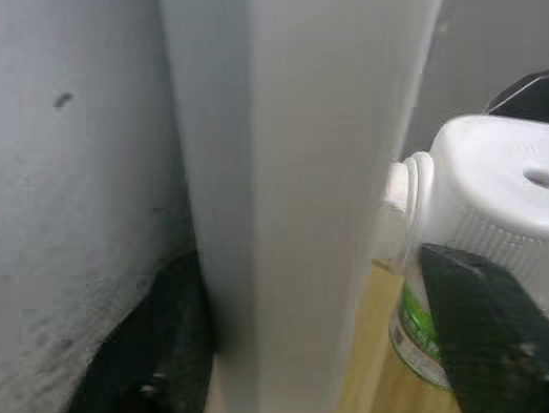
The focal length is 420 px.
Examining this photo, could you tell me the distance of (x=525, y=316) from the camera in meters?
0.062

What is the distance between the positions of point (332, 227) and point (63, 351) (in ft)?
0.168

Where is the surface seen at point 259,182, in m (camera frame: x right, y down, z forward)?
(-0.002, -0.003, 0.059)

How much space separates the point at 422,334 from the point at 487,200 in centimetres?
4.5

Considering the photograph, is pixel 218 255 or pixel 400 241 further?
pixel 400 241

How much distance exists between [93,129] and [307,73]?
35 millimetres

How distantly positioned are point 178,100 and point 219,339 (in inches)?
1.84

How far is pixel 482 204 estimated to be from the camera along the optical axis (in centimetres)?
8.8

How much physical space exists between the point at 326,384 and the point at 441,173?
0.058 metres

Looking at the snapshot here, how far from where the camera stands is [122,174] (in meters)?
0.072

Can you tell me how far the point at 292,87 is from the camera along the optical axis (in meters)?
0.051

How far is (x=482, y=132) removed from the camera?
112 millimetres

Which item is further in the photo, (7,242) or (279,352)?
(279,352)

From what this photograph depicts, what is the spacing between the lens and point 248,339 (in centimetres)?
8.2

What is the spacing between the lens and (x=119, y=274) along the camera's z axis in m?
0.075

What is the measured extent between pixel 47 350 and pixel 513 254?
93mm

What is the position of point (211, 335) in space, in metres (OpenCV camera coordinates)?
(-0.012, 0.025, 0.079)

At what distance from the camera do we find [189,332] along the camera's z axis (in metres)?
0.067

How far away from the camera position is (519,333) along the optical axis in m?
0.059

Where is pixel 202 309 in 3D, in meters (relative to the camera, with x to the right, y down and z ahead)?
(-0.013, 0.018, 0.074)
